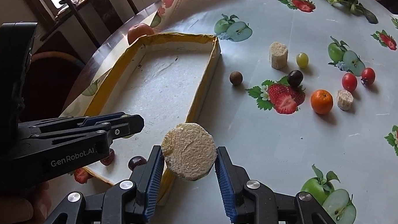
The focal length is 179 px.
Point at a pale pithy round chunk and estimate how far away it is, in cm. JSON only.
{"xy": [188, 155], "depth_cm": 10.9}
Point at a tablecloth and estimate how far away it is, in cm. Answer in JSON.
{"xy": [271, 146], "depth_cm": 20.9}
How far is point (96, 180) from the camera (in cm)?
26.0
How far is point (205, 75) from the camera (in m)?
0.261
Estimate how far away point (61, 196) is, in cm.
25.3
